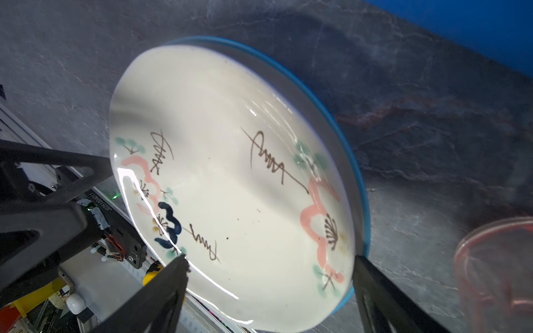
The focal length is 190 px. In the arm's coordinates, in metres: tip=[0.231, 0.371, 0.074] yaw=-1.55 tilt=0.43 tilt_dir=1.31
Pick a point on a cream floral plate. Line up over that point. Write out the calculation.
Cream floral plate: at (230, 179)
Spot straight below the gripper: (285, 230)
Gap right in the picture ≈ -0.042 m
Gap up in the picture ≈ 0.024 m
Picture right, in the arm's axes = (cos(yaw), sin(yaw)) = (cos(-1.55), sin(-1.55)) = (0.021, -1.000)
Picture up, in the arm's axes = (-sin(yaw), cos(yaw)) = (1.000, 0.021)
Move = gap right * picture right + gap up * picture up = -0.042 * (0.021, -1.000) + 0.024 * (1.000, 0.021) = (0.023, 0.043) m
Goal = tip + move = (0.231, 0.371) + (0.023, 0.043) = (0.254, 0.414) m
Distance to move = sqrt(0.023^2 + 0.043^2) = 0.049 m
Lined up to begin with (within 0.02 m)? 0.049 >= 0.02, so no
